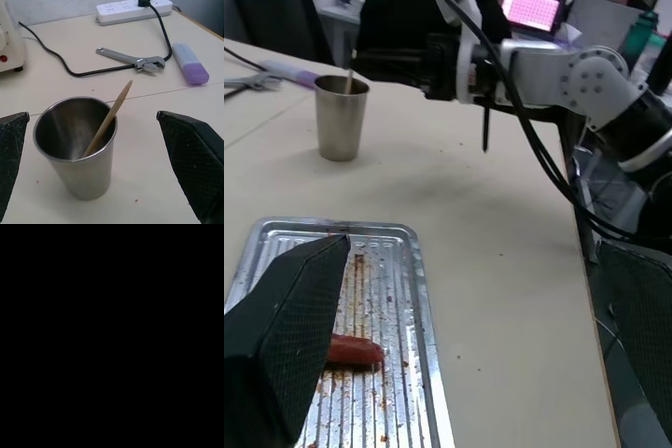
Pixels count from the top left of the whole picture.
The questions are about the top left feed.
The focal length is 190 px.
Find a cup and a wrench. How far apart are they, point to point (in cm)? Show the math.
Cup: pixel (76, 148), depth ~ 19.4 cm
Wrench: pixel (131, 59), depth ~ 35.7 cm
Difference in the image plane ~ 16.7 cm
Depth difference = 35.7 - 19.4 = 16.3 cm
Distance = sqrt(difference in the image plane**2 + depth difference**2) = sqrt(16.7**2 + 16.3**2) = 23.3 cm
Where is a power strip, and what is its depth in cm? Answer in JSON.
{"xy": [134, 8], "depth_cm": 50.3}
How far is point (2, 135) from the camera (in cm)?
6.9
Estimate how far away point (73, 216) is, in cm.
18.0
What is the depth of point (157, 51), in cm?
38.5
